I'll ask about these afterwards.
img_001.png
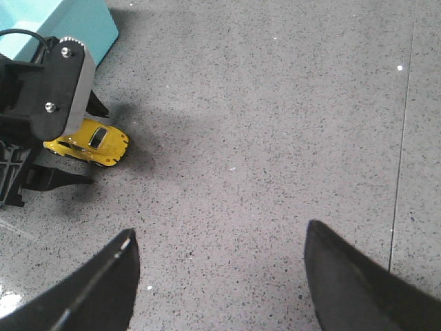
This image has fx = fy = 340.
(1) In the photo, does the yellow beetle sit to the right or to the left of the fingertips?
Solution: left
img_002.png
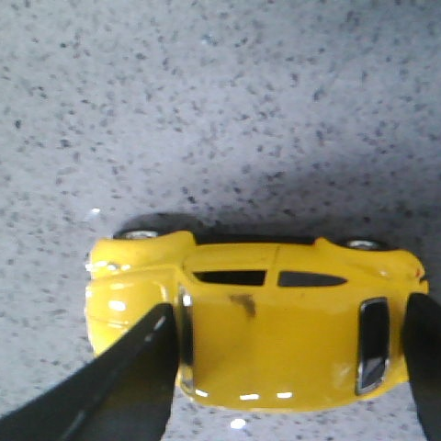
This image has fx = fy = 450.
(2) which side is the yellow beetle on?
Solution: right
